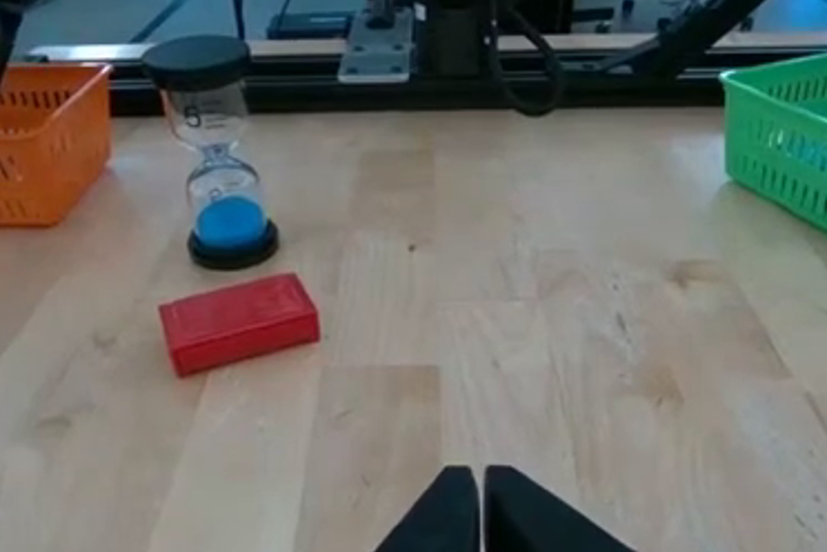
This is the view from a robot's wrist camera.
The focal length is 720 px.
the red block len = 60 millimetres
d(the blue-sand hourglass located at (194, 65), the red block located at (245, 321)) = 109 millimetres
